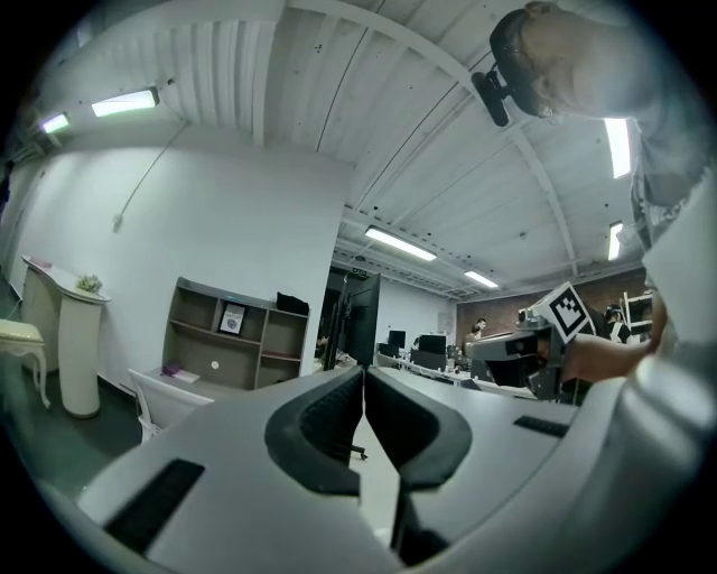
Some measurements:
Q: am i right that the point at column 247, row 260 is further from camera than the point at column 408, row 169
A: no
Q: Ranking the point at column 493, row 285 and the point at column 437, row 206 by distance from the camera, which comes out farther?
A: the point at column 493, row 285
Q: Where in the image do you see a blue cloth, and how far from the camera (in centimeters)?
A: blue cloth not found
